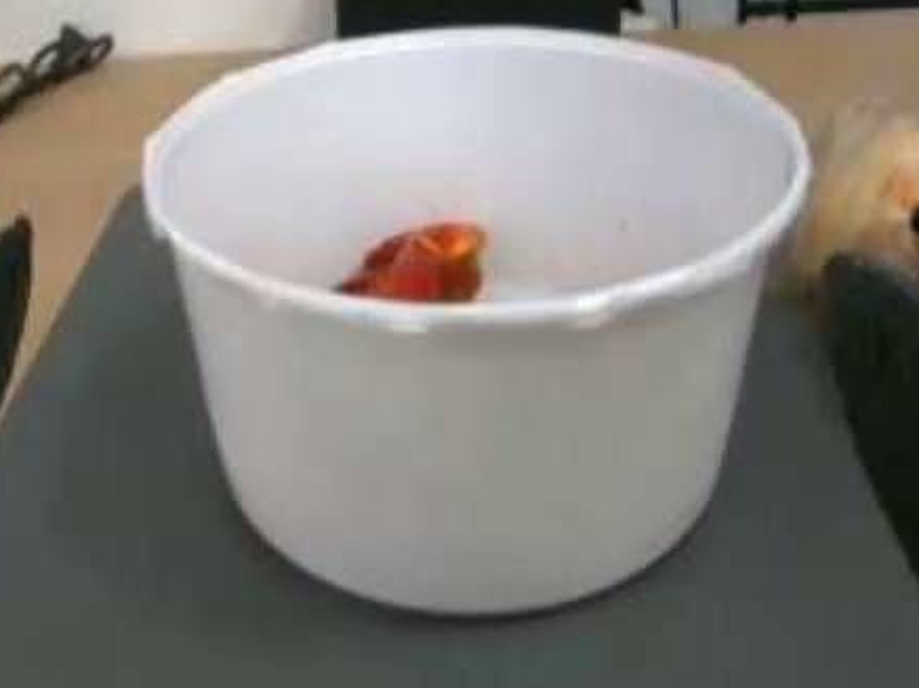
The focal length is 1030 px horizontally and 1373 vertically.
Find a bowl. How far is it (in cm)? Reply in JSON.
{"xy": [480, 314], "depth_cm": 25.8}
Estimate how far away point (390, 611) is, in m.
0.323
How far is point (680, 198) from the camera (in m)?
0.399
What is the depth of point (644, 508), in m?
0.310
